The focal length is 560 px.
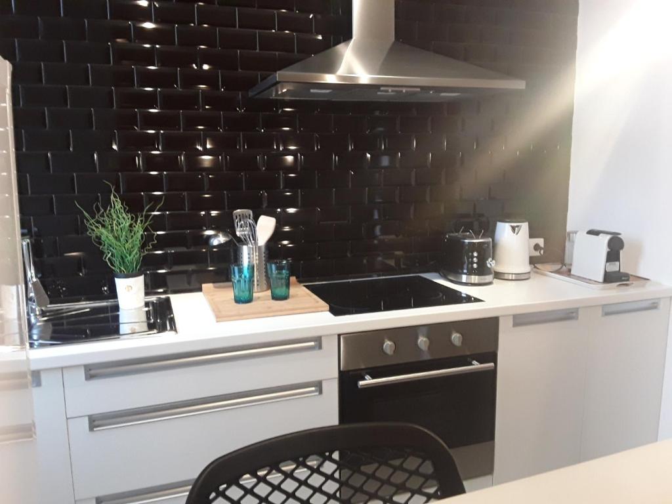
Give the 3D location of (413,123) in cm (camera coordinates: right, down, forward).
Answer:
(34, -57, 245)

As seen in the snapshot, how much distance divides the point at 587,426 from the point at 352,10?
1861 mm

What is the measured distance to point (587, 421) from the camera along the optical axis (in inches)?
87.2

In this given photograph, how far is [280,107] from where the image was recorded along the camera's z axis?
2.25 meters

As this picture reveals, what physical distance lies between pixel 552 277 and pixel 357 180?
958mm

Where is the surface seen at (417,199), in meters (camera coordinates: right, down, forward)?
(0.36, -0.23, 2.50)

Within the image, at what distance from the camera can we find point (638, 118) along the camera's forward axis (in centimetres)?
233

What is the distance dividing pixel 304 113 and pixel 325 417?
121 cm

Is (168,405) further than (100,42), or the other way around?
(100,42)

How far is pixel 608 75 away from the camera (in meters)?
2.48

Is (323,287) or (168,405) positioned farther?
(323,287)

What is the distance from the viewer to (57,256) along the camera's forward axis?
2.05m

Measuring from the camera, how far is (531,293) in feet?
7.06

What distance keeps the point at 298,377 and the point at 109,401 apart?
567mm

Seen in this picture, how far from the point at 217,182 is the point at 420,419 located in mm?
1183

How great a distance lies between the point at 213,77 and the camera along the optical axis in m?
2.14

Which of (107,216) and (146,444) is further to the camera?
(107,216)

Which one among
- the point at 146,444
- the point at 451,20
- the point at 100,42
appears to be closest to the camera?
the point at 146,444

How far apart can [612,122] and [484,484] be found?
164 cm

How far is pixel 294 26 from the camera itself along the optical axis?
2232 mm

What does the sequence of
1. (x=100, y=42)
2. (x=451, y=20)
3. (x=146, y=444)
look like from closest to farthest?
1. (x=146, y=444)
2. (x=100, y=42)
3. (x=451, y=20)

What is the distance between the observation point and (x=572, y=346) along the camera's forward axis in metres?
2.13

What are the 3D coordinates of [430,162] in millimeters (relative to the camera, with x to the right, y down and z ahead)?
(425, -402, 2492)
